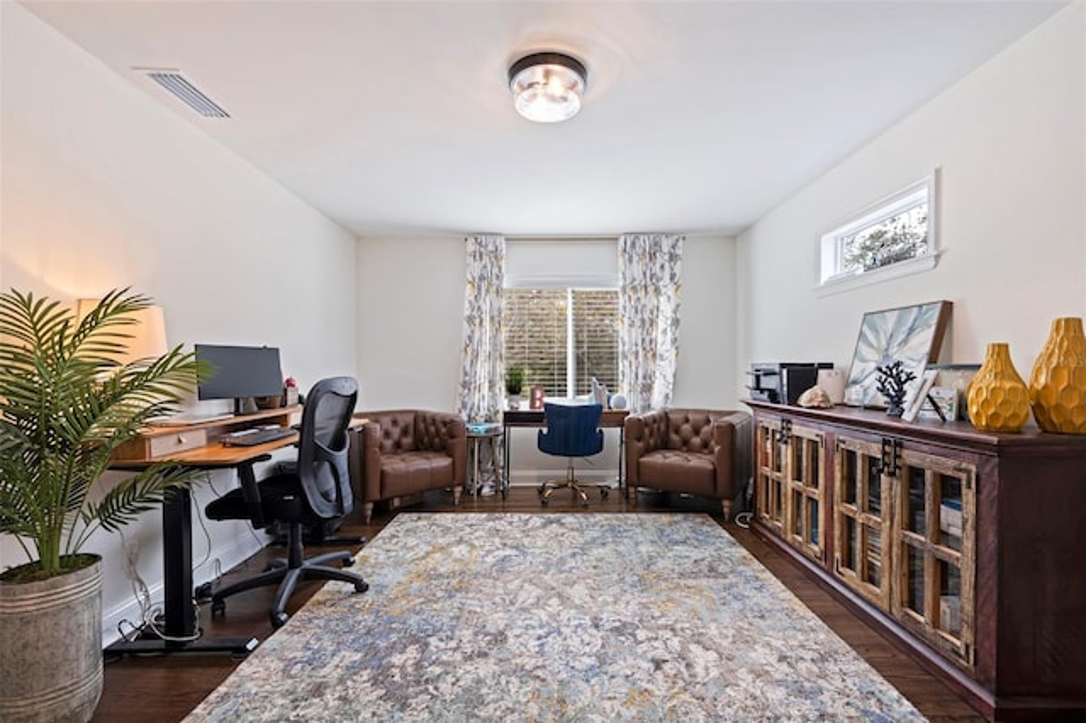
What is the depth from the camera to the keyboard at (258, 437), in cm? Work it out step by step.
Edge pixels: (222, 443), (293, 429)
Physical size across the line of sight: about 37.8 cm
Size in pixels = sqrt((293 - 222)^2 + (443 - 429)^2) = 72 px
Focal length: about 480 px
Depth = focal length * physical size / size in pixels = 480 * 37.8 / 72 = 252.0 cm
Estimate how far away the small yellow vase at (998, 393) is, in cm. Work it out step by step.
Edge pixels: (998, 342), (998, 432)
Physical size across the line of sight: about 34.6 cm
Size in pixels = 432 - 342 = 90 px
Depth = focal length * physical size / size in pixels = 480 * 34.6 / 90 = 184.5 cm
